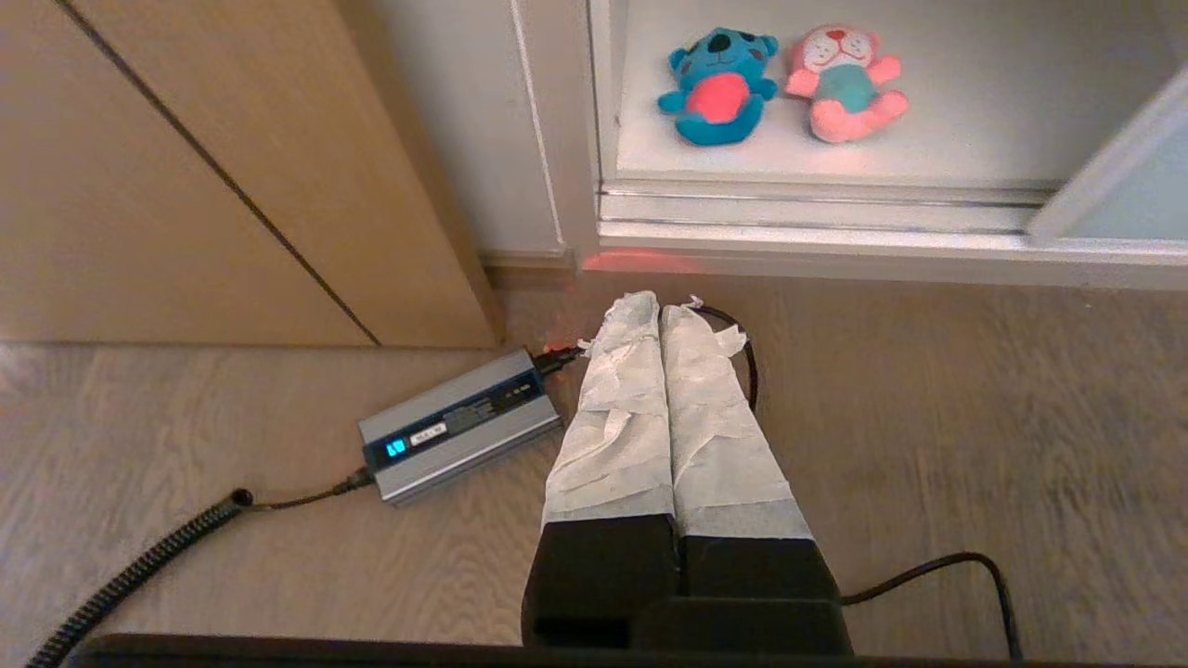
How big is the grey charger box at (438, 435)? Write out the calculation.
Real size: about 22.2 cm
Opposite edges: (369, 467), (544, 387)
Size in pixels = sqrt((544 - 369)^2 + (467 - 387)^2) = 192 px
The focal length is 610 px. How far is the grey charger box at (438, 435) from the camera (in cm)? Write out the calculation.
Depth = focal length * real size / size in pixels = 610 * 22.2 / 192 = 70.5 cm
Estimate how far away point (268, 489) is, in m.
0.754
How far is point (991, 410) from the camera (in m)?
0.745
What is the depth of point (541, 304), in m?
0.840
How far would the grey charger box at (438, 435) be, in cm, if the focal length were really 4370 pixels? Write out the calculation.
Depth = focal length * real size / size in pixels = 4370 * 22.2 / 192 = 505.3 cm
